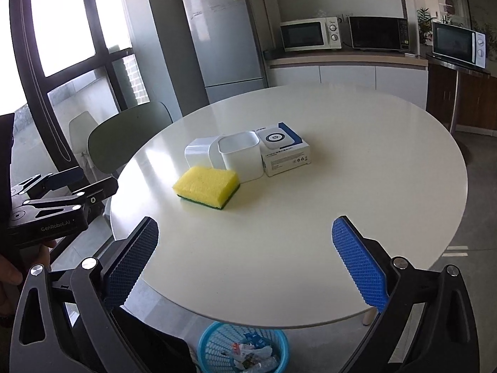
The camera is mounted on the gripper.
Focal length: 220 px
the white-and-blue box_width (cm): 7.3
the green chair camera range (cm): 104.1
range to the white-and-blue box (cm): 32.5
